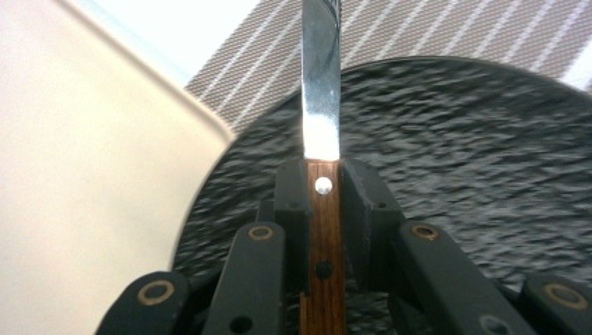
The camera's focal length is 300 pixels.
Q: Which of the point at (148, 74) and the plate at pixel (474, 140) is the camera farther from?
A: point at (148, 74)
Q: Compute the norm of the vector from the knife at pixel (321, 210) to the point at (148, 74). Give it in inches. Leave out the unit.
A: 5.2
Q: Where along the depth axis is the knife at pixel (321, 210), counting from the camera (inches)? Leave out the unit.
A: 3.7
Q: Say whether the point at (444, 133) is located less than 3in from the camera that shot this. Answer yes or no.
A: No
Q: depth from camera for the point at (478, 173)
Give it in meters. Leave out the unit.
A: 0.127
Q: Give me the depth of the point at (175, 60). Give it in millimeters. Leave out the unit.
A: 172
